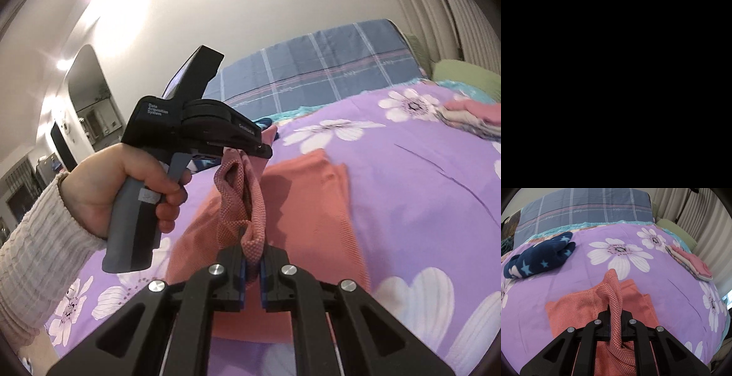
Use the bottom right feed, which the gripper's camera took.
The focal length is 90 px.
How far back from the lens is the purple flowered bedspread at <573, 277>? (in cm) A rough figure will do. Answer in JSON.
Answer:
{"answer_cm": 21}
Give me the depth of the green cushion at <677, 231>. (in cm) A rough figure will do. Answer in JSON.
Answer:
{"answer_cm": 65}
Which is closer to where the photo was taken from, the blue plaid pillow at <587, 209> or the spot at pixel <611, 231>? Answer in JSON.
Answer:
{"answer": "spot at pixel <611, 231>"}
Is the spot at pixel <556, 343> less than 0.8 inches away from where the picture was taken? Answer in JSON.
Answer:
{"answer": false}
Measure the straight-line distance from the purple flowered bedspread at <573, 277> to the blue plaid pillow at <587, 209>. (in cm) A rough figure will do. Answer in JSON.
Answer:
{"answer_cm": 70}
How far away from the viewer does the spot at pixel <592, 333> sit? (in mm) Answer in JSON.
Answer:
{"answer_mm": 61}
